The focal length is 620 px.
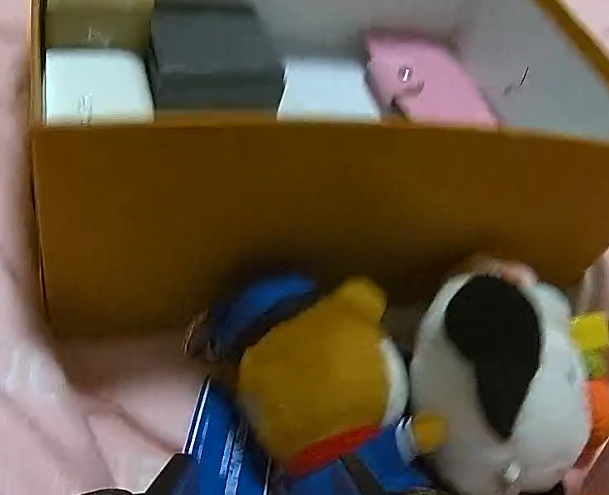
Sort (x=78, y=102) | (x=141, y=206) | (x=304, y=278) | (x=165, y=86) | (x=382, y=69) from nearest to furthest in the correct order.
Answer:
(x=141, y=206)
(x=304, y=278)
(x=78, y=102)
(x=165, y=86)
(x=382, y=69)

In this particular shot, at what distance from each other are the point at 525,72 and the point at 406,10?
0.097 m

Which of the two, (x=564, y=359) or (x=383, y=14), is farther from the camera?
(x=383, y=14)

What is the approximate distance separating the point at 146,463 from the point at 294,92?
0.251 meters

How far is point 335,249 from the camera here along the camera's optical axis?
0.796 feet

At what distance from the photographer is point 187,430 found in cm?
23.0

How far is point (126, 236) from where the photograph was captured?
20.0 centimetres

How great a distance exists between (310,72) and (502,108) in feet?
0.431

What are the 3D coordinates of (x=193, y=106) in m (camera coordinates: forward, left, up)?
(0.336, 0.061, 0.080)

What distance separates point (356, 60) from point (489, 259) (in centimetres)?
20.5

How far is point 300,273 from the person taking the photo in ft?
0.816

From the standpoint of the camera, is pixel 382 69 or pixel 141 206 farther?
pixel 382 69

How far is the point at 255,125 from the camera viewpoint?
0.179 m

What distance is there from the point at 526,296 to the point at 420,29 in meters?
0.287

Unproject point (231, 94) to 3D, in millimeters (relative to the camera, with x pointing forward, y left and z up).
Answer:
(340, 40, 87)

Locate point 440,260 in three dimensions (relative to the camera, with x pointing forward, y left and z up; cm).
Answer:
(27.3, -6.1, -0.5)

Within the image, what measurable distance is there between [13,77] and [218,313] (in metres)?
0.193

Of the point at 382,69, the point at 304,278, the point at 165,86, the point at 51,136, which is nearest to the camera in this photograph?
the point at 51,136

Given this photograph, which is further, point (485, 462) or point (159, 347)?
point (159, 347)

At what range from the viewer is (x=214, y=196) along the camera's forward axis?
0.198 m

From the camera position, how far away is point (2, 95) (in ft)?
0.982

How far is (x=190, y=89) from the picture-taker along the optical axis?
0.328 metres

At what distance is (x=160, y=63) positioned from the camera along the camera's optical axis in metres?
0.317
